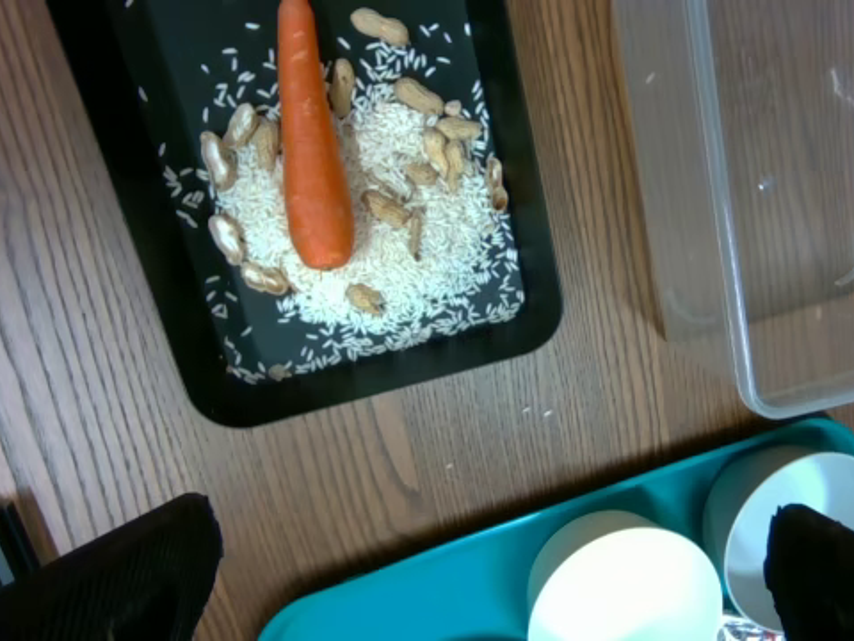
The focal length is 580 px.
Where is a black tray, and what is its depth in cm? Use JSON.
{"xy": [114, 43], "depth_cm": 26.4}
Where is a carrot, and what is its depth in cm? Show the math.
Location: (317, 194)
Opposite edges: (281, 137), (333, 131)
Span in the image = sqrt((333 - 281)**2 + (137 - 131)**2) = 52 px
True span ~ 2.4 cm
Distance = focal length * true span / span in the image = 580 * 2.4 / 52 = 26.8 cm
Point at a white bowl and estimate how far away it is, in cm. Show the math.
Location: (625, 584)
Opposite edges: (531, 576), (716, 576)
Span in the image = 716 - 531 = 185 px
True span ~ 11.0 cm
Distance = focal length * true span / span in the image = 580 * 11.0 / 185 = 34.5 cm
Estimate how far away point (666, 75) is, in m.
0.273
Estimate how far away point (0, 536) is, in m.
0.285
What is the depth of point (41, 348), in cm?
28.7
